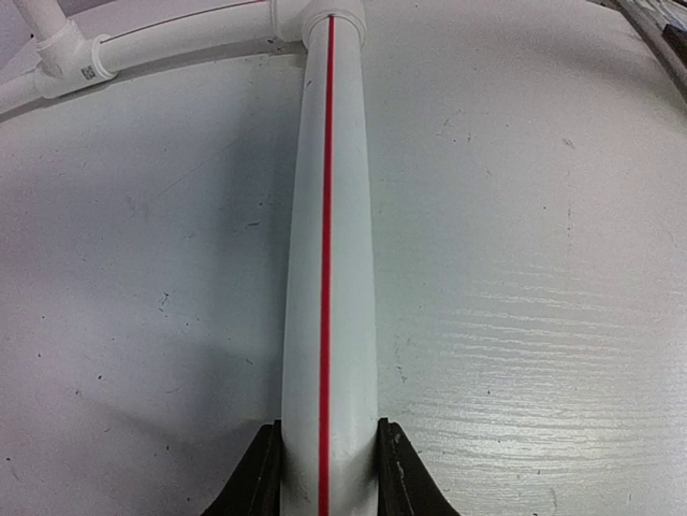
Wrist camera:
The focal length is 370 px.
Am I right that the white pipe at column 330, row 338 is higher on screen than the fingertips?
Yes.
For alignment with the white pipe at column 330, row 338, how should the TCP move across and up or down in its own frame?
You'd move 0.001 meters left and 0.030 meters up.
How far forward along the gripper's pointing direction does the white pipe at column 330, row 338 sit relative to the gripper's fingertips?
That'd be 0.008 meters.
